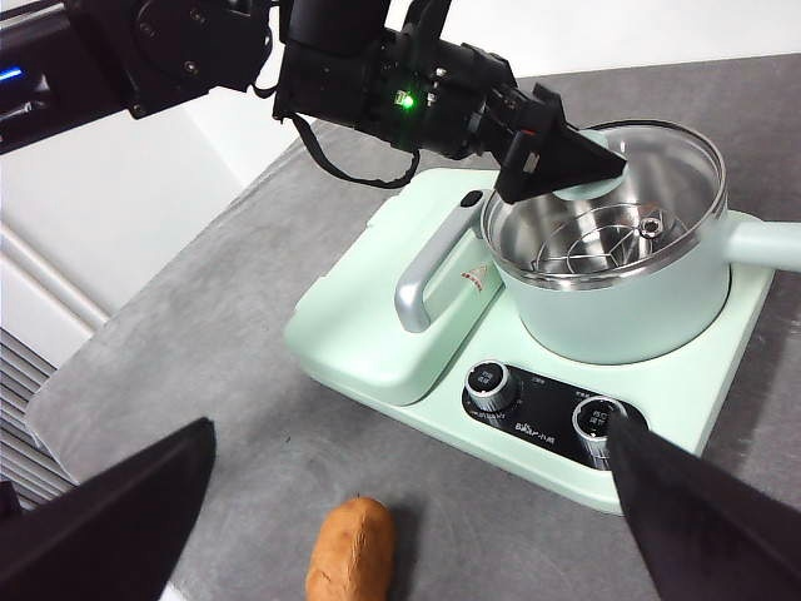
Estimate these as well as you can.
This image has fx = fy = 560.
Measured only along the gripper's pointing direction, how far away from the fingertips is the potato in cm?
Answer: 19.5
In the eye-in-hand camera, how far vertically is the potato from the gripper's approach line in cm?
Answer: 22.6 down
How far sideways must you move the gripper to be aligned with the potato in cm?
Answer: 3.9 left
